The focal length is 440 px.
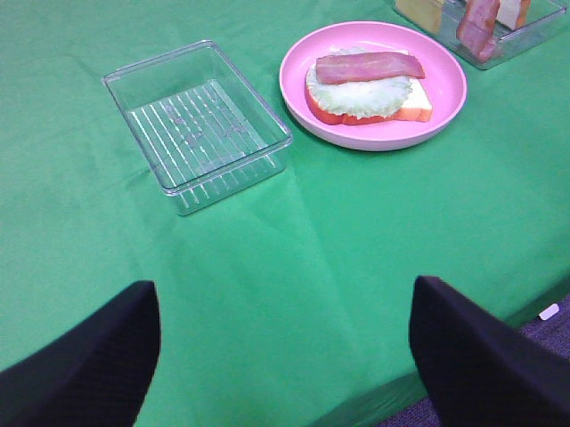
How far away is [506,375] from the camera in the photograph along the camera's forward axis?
7.5 cm

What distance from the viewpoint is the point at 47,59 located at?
22.99 inches

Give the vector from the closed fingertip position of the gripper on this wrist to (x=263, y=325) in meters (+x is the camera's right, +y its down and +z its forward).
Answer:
(-0.017, 0.076, 0.240)

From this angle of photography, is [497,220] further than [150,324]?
Yes

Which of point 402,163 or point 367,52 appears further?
point 367,52

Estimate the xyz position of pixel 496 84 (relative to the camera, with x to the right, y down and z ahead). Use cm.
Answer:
(25.8, -13.3, 53.7)

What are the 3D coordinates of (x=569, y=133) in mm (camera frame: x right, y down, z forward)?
(313, -66, 486)

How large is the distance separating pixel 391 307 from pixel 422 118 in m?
0.226

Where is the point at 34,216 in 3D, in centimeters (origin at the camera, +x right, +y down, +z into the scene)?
(-24.2, 2.2, 43.0)

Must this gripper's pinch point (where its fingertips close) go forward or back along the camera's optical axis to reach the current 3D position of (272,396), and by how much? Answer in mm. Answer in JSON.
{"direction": "forward", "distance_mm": 207}

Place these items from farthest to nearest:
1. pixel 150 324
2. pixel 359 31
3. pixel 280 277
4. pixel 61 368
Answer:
pixel 359 31 > pixel 280 277 > pixel 150 324 > pixel 61 368

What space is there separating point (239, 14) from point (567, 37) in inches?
17.73

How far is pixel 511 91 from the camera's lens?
1.735ft

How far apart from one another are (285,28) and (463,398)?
595mm

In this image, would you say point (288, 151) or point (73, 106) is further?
point (73, 106)

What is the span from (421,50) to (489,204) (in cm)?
22.3

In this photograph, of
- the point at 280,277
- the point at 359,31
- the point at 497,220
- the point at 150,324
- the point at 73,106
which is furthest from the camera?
the point at 359,31

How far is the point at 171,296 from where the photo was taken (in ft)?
1.236

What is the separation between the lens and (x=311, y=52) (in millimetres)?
553

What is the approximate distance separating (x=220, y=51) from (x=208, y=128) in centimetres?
9.2

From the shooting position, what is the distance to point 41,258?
0.402 metres

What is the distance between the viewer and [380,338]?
13.89 inches

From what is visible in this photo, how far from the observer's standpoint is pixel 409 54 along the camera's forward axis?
551 mm

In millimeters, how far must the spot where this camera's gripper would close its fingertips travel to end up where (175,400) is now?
253

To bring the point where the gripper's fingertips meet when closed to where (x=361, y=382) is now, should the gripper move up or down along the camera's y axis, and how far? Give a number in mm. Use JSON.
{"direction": "down", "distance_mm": 111}

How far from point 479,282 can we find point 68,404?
0.373 m

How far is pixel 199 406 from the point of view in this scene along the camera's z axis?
32.5 cm
